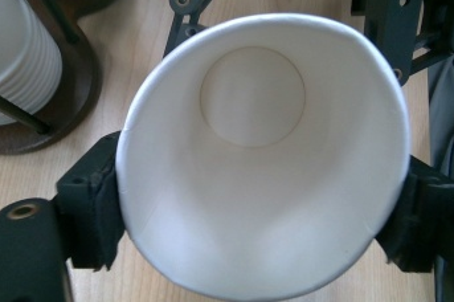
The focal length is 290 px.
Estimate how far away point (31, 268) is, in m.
0.050
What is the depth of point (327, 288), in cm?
19.6
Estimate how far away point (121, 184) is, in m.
0.074
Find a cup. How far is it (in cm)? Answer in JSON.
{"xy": [266, 163], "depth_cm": 11.5}
